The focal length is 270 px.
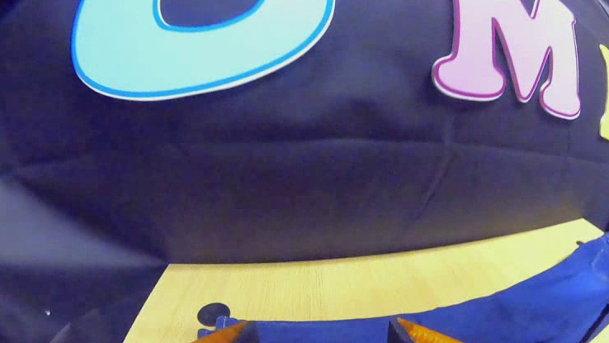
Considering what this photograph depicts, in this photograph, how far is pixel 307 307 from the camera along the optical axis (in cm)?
33.4

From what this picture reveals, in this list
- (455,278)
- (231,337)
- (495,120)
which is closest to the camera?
(231,337)

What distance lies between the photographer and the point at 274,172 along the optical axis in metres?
0.316

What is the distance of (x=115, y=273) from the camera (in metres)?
0.376

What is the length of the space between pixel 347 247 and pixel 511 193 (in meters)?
0.319

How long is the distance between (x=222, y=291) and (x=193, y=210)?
15.9cm

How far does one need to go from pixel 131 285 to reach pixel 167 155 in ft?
1.099

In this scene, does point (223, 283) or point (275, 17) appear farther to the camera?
point (223, 283)

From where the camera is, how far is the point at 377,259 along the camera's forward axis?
43.3cm

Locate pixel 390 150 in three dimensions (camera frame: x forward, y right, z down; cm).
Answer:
(30.6, 10.3, -3.1)

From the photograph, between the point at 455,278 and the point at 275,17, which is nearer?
the point at 275,17

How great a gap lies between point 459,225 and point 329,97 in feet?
1.126

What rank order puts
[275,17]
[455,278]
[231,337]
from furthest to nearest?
[455,278] → [275,17] → [231,337]

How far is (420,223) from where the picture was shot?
1.282 ft

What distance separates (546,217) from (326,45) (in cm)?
63.9

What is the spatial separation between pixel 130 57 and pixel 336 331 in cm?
44.0

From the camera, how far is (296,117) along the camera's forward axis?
27.6 cm

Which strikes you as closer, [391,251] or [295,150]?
[295,150]

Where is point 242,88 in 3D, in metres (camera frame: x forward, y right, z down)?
(0.252, -0.063, -0.096)

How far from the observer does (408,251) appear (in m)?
0.446

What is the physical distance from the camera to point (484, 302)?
0.955ft

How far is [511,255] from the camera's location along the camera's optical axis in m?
0.397

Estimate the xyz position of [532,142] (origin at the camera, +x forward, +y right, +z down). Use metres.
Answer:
(0.303, 0.358, -0.071)
